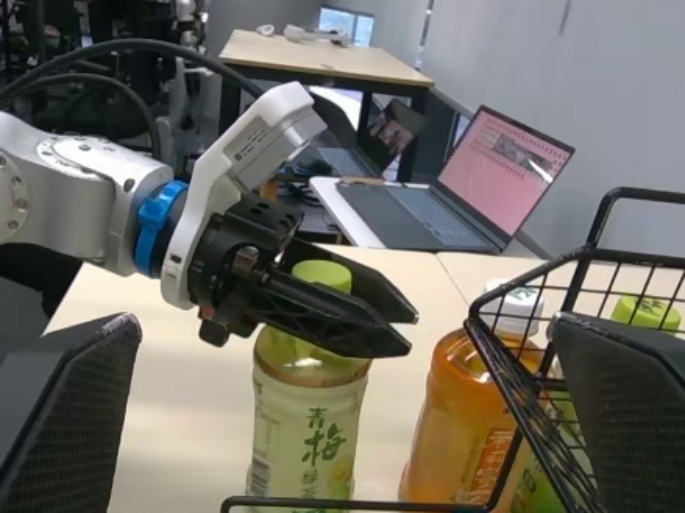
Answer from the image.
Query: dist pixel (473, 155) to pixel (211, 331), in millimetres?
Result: 1052 mm.
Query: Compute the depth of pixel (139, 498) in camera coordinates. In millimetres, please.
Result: 350 mm.
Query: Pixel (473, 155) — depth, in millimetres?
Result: 1263 mm.
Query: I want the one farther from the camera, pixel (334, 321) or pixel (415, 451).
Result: Pixel (415, 451).
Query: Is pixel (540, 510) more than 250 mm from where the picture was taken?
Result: Yes.
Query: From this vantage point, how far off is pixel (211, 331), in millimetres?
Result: 292 mm.
